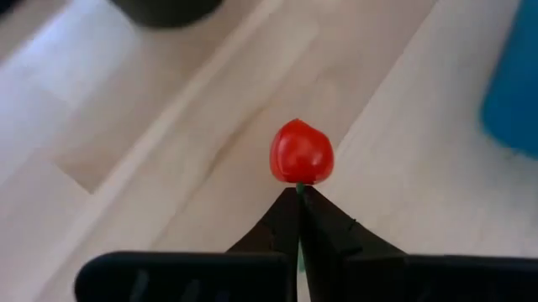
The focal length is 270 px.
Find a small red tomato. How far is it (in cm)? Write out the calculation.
Pixel: (301, 152)
Edges: (273, 139), (330, 174)
Size in the image = sqrt((330 - 273)^2 + (174 - 139)^2) = 67 px
True size ≈ 2.5 cm
Depth = focal length * true size / size in the image = 270 * 2.5 / 67 = 10.1 cm
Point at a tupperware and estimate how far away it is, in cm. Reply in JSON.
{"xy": [514, 84], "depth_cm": 14.1}
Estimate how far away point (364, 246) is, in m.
0.06
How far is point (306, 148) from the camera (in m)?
0.10
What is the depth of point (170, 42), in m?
0.17
